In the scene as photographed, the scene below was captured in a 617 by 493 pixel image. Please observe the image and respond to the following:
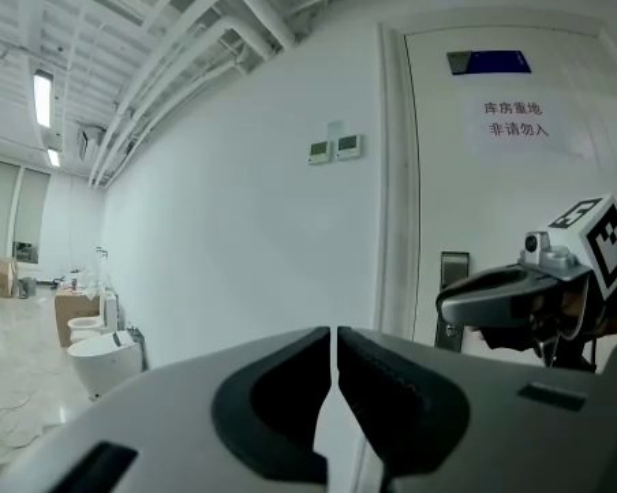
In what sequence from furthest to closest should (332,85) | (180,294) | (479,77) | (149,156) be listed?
(149,156), (180,294), (332,85), (479,77)

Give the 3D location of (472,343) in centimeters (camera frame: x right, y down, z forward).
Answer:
(41.4, 26.1, 41.3)

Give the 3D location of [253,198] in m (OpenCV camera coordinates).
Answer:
(-0.240, -0.203, 0.865)

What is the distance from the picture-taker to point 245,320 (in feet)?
2.758

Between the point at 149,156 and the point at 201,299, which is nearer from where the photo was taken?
the point at 201,299

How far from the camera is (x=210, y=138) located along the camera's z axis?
45.09 inches

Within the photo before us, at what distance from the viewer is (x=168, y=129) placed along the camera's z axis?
5.559ft

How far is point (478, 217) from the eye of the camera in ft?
1.400

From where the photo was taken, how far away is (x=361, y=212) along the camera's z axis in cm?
60.2

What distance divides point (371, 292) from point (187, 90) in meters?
1.835

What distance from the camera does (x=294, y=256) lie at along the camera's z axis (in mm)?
724

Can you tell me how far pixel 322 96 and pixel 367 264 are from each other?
27.12 inches

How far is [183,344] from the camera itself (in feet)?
3.738

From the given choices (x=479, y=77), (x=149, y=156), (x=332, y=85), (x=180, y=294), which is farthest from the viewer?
(x=149, y=156)

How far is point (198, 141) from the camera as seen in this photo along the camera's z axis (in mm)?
1239

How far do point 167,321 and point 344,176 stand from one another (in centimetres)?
147.9

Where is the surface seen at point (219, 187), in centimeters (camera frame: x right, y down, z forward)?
(-47.2, -30.0, 102.0)

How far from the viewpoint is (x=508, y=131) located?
1.204 ft

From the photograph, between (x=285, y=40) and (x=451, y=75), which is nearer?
(x=451, y=75)

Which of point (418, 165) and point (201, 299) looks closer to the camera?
point (418, 165)

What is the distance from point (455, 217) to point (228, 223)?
35.50 inches

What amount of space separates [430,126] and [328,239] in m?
0.482

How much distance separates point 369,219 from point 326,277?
22.6cm
